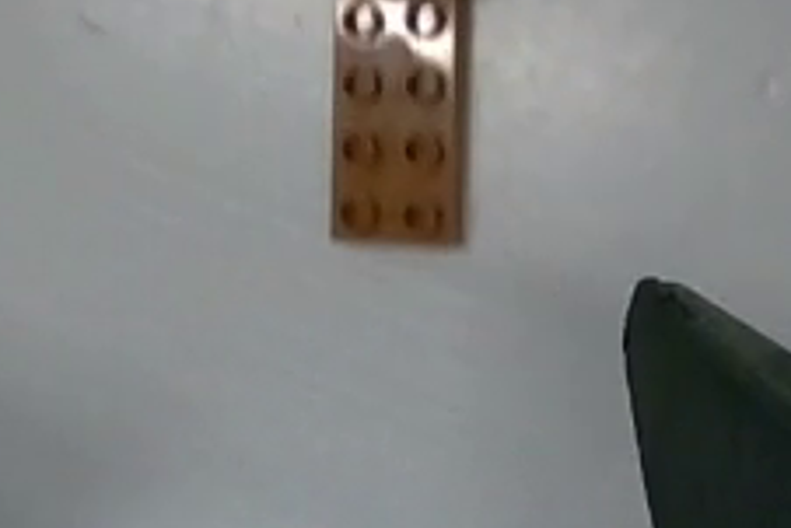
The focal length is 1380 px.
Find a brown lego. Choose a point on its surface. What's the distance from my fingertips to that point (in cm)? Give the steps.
Where the fingertips would meet: pixel (256, 314), depth ≈ 14.9 cm
Brown lego: pixel (400, 43), depth ≈ 34.2 cm
Ahead = object depth - fingertip depth = 34.2 - 14.9 = 19.3 cm
Right of the fingertips ≈ 2.8 cm
Down from the fingertips ≈ -4.2 cm
Distance = √(ahead² + right² + down²) = √(19.3² + 2.8² + (-4.2)²) = 19.9 cm
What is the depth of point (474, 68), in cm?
34.2
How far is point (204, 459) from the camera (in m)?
0.36
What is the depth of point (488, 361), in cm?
34.0
